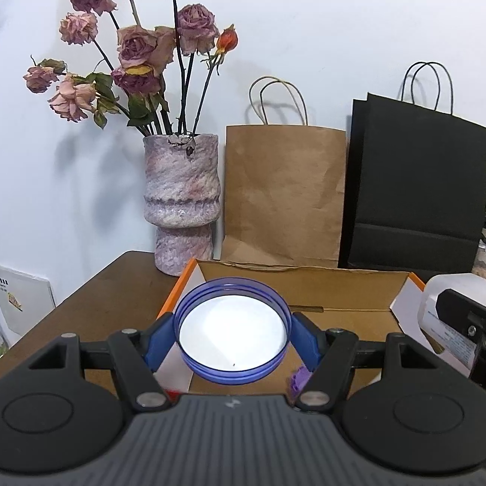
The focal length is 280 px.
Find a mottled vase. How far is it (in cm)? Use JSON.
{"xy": [181, 205], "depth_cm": 42.7}
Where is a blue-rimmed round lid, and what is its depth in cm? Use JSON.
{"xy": [231, 332], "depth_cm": 14.1}
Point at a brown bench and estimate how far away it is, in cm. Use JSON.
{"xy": [93, 310], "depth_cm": 37.6}
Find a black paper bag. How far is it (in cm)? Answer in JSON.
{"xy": [419, 187], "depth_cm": 35.6}
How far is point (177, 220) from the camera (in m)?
0.430
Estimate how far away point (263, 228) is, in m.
0.472
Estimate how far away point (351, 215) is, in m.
0.413
